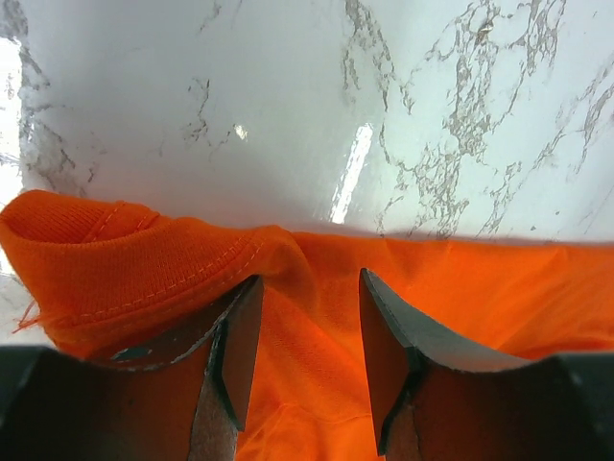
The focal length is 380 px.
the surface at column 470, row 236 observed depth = 209 mm.
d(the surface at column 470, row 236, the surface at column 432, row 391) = 167 mm.
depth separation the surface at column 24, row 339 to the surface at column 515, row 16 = 31 mm.
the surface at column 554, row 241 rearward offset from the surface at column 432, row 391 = 198 mm.
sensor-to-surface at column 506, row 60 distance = 161 mm.
